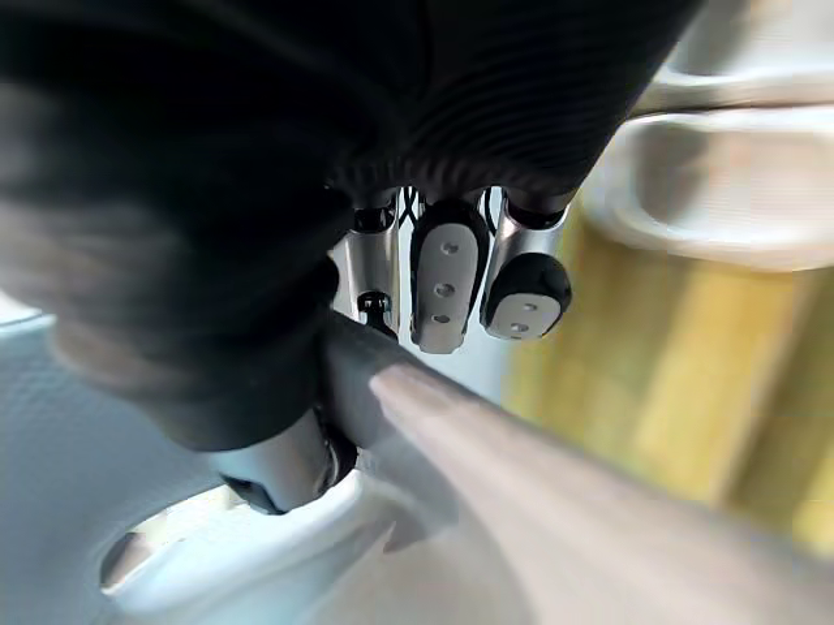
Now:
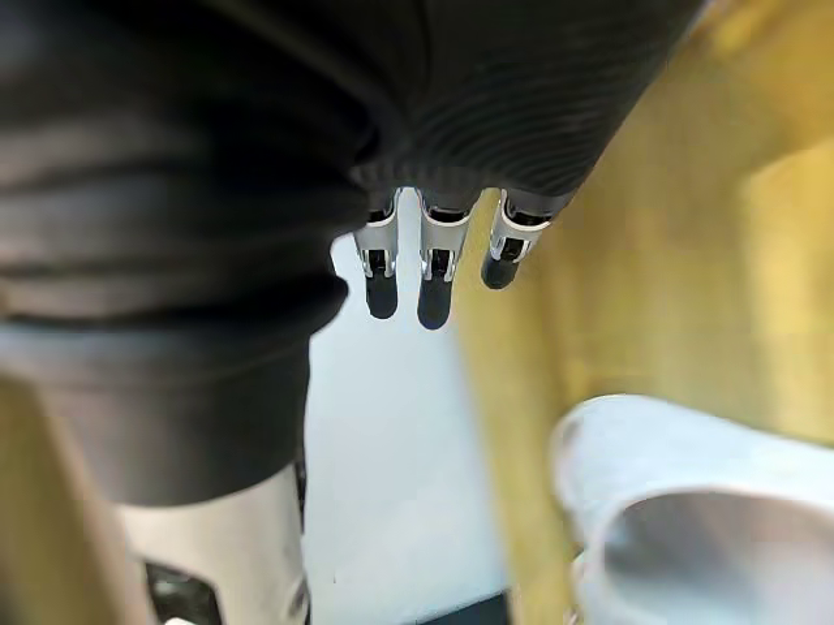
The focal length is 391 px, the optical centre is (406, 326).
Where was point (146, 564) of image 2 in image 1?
on the gripper
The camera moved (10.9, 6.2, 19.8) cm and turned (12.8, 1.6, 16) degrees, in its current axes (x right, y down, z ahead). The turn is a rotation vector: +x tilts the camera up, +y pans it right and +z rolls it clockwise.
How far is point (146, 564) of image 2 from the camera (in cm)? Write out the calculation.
Same point in image 1: it moves with the camera, so can't triangulate
Depth by eye ≈ 5.5 cm
